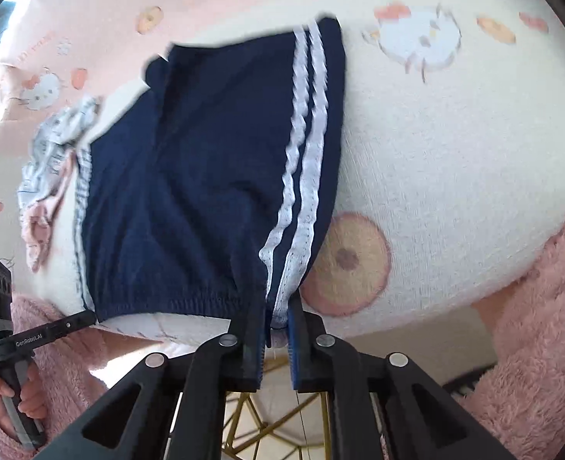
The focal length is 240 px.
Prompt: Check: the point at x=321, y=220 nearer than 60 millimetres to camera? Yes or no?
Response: no

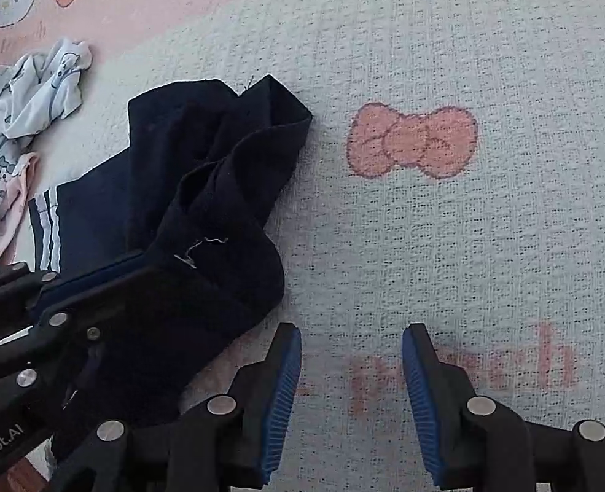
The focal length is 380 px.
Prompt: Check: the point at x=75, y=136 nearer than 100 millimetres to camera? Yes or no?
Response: no

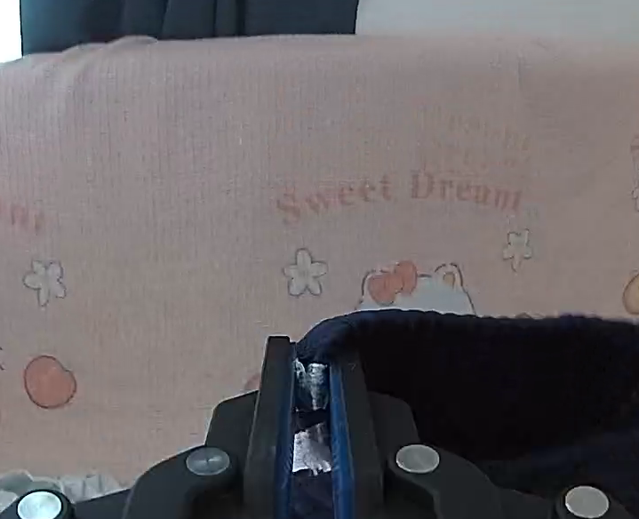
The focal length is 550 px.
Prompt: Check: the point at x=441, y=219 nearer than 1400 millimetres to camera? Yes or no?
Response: yes

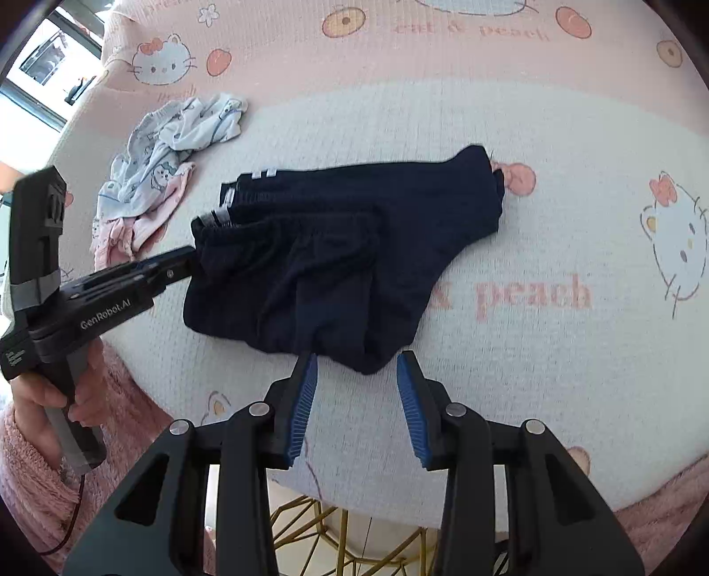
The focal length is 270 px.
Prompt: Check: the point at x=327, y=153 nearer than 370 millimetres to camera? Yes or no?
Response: yes

